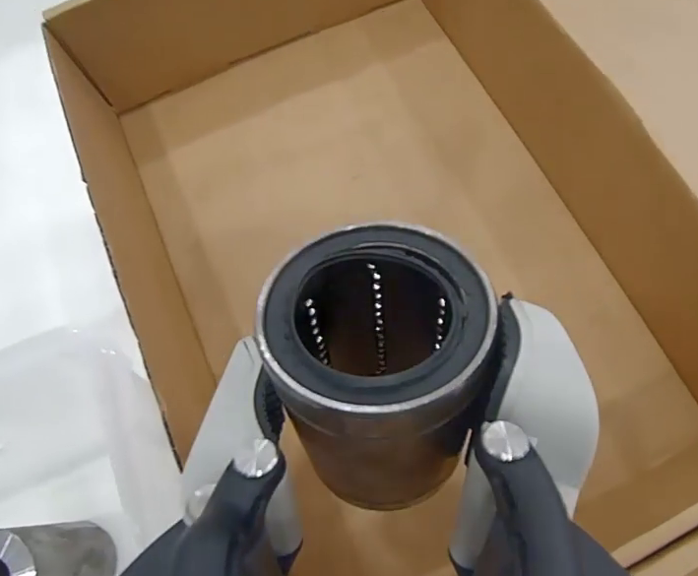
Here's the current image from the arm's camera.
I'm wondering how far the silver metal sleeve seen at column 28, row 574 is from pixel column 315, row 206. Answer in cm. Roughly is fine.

20

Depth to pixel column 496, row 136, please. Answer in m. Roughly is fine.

0.26

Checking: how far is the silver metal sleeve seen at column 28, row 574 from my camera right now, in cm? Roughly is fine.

16

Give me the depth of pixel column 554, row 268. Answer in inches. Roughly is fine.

9

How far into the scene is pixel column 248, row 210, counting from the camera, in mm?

264

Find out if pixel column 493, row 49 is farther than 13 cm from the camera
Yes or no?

Yes

